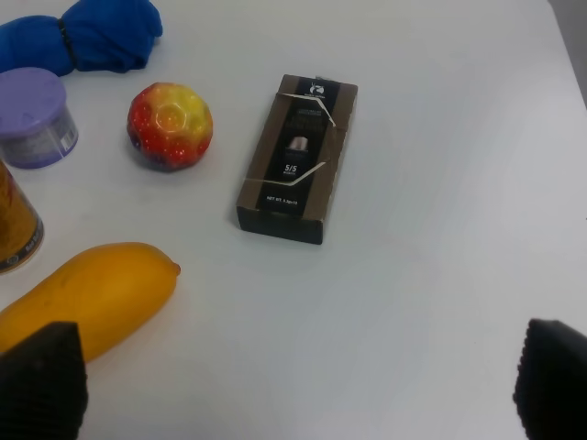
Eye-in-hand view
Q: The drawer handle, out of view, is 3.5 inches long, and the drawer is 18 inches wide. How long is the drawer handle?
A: 3.5 inches
Q: How far does the camera sit from the box at (x=295, y=158)? Round it.
A: 45 centimeters
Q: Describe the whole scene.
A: A dark brown and black box lies on a white surface, near a red and yellow apple-like item. To the left are a long orange item, an amber container, a purple one and a bundled blue cloth. Black gripper tips show at the lower left and right, and the right side of the surface is mostly empty.
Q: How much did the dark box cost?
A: I can't tell the dark box's price from the photo.
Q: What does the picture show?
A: It shows a dark box, a few rounded fruit-like items, containers and a blue cloth on a white surface, with black gripper tips at the edges.
